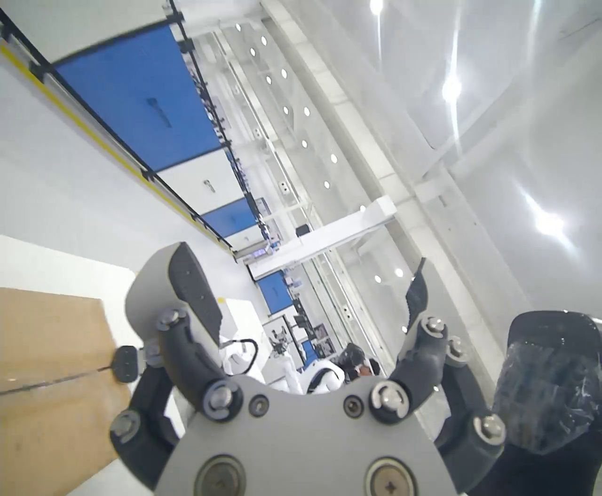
Operator: The point at (208, 143) — depth? Tell me briefly.
Robot: Roughly 9 feet from the viewpoint.
